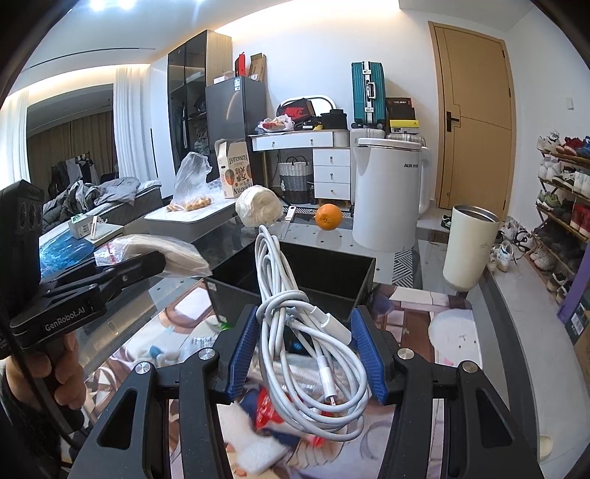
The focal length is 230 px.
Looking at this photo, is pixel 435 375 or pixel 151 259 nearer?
pixel 435 375

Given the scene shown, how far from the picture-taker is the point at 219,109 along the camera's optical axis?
1.92 metres

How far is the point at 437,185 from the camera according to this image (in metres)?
2.01

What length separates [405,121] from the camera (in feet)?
5.02

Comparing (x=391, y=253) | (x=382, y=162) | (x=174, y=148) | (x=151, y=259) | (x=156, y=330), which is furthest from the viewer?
(x=174, y=148)

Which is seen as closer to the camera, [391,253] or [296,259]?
[296,259]

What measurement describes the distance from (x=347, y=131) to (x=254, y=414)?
2.08 meters

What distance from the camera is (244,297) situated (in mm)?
223

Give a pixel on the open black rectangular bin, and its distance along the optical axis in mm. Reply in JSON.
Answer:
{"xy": [325, 272], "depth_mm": 307}

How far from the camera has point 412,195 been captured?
39.0 centimetres

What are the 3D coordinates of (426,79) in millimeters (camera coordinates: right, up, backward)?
(1181, 1731, -1478)

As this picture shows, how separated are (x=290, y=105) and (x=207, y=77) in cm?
108.9

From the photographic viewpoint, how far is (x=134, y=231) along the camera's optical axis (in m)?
1.46

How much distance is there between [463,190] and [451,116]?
2.605ft

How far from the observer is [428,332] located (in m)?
0.24

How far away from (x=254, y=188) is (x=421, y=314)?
0.49 m

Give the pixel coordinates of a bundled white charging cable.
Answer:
(295, 324)

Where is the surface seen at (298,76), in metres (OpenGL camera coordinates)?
(-0.082, 1.969, -1.918)

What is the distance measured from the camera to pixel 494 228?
0.24 meters
